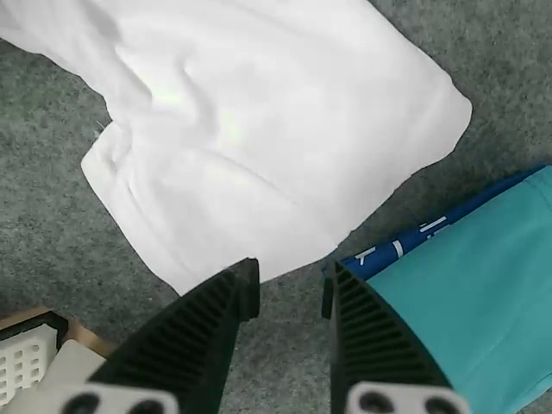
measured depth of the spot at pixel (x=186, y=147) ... 23.1 centimetres
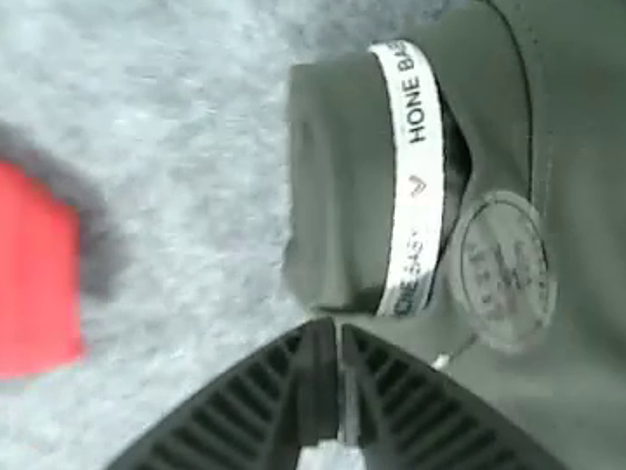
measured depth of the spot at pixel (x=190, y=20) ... 19.0 centimetres
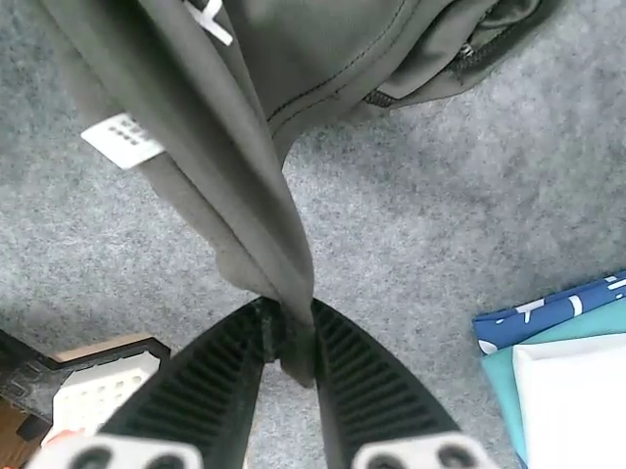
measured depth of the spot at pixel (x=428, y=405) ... 8.8 centimetres
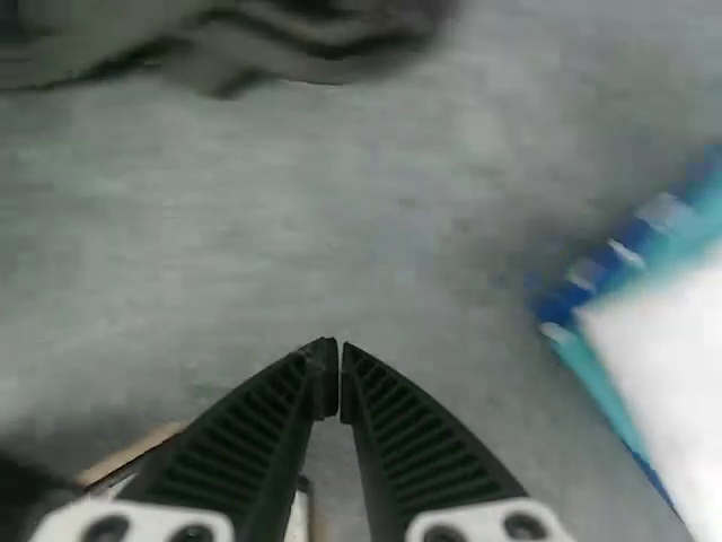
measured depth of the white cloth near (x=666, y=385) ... 22.0 centimetres
